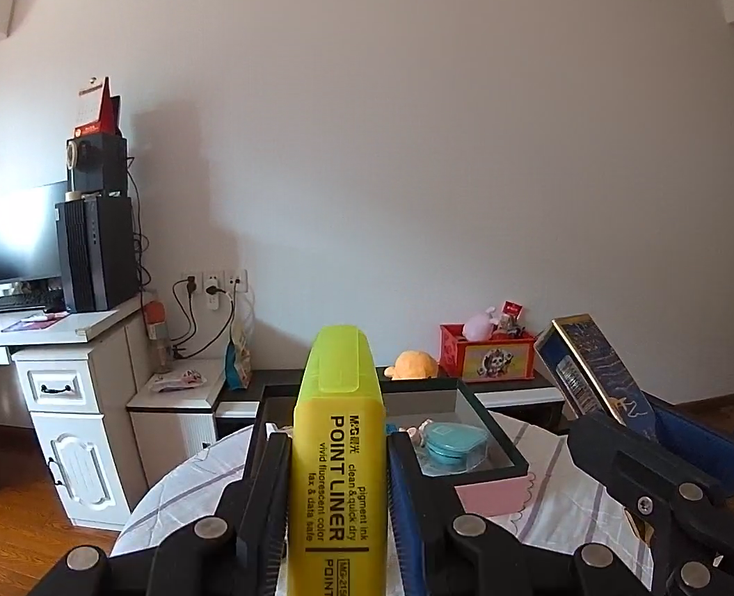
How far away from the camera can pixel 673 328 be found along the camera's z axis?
1797 millimetres

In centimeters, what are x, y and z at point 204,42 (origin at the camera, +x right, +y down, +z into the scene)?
(-60.0, -100.8, 135.7)

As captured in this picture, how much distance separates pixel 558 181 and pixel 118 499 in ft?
6.59

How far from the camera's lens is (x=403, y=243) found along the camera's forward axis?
5.179 ft

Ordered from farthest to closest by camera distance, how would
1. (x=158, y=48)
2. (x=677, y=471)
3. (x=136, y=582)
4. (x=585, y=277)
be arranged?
1. (x=585, y=277)
2. (x=158, y=48)
3. (x=677, y=471)
4. (x=136, y=582)

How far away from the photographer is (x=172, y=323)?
1.51 metres

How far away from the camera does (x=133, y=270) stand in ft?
4.52

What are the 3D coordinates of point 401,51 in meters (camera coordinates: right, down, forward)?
(0.148, -0.954, 1.453)

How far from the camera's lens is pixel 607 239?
1.67 meters

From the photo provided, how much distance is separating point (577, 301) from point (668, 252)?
24.81 inches

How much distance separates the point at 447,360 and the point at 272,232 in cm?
79.8

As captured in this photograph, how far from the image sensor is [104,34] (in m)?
1.28

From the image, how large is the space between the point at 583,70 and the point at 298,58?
3.998 ft

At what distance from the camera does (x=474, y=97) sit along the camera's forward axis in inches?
59.63

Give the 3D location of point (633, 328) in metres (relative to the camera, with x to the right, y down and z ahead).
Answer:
(1.282, 0.118, 1.765)

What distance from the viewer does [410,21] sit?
1.43 meters

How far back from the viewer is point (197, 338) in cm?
153.1

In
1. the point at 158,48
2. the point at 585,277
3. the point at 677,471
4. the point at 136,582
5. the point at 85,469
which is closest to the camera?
the point at 136,582

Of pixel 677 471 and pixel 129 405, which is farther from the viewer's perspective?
pixel 129 405

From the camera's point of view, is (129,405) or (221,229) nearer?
(129,405)

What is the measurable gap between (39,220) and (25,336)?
55.9cm

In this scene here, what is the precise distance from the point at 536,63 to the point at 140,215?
171.0 cm

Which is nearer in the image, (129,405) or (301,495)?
(301,495)
